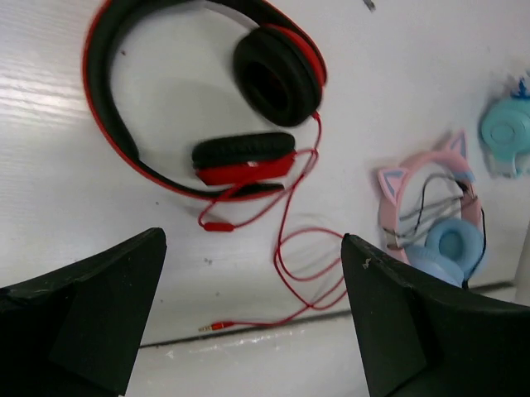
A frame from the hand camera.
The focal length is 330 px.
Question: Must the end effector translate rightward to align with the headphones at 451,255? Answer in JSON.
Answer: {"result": true}

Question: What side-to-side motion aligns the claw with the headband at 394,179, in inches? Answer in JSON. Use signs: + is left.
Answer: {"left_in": -6.6}

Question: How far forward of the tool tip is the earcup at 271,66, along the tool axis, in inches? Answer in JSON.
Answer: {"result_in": 6.1}

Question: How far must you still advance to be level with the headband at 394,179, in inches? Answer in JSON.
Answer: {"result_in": 7.9}

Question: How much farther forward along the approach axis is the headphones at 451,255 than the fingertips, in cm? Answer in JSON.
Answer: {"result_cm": 15.7}

